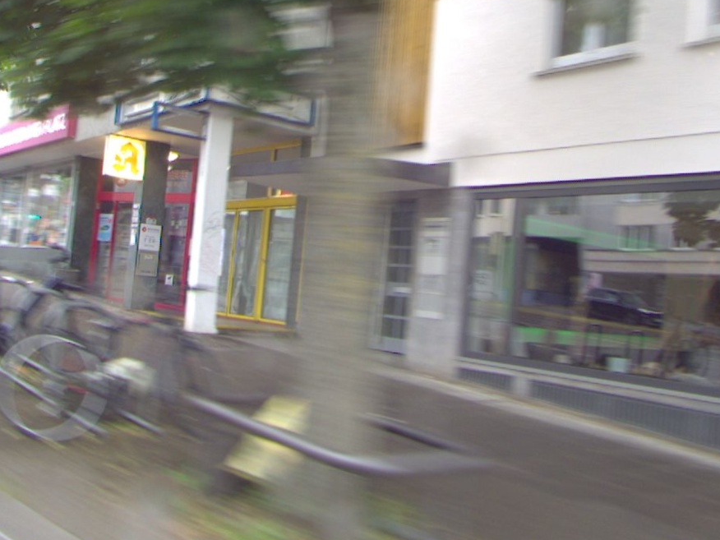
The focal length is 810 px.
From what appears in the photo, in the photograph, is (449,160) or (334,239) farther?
(449,160)

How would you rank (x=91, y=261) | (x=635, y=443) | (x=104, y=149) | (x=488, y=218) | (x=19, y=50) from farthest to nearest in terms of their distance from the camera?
(x=91, y=261)
(x=104, y=149)
(x=488, y=218)
(x=635, y=443)
(x=19, y=50)

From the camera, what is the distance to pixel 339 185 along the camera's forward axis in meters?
4.27

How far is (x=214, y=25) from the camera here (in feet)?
14.4

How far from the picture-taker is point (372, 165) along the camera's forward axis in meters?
4.29

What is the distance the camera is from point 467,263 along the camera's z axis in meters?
10.7

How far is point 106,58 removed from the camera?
19.4ft

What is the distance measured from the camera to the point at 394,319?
12.1m

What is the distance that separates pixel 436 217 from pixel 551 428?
12.0 ft

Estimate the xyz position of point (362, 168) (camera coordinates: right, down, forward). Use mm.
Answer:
(11, -509, 4250)

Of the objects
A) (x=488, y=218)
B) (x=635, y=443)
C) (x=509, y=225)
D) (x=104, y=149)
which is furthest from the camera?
(x=104, y=149)

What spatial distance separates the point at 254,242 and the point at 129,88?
9527mm

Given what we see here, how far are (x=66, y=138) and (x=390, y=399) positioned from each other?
1037cm

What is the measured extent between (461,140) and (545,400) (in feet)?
11.3

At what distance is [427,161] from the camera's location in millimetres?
11381

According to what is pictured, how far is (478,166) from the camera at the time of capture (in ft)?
34.9

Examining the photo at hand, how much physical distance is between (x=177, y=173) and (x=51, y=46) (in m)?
11.9

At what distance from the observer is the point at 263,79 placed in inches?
176

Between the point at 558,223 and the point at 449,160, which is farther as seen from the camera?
the point at 558,223

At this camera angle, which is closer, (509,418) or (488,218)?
(509,418)

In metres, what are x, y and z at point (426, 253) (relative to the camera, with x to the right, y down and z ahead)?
(0.92, -0.22, 11.20)

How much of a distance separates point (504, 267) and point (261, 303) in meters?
4.74

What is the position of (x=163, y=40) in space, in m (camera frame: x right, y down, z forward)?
(-1.04, -1.17, 4.22)
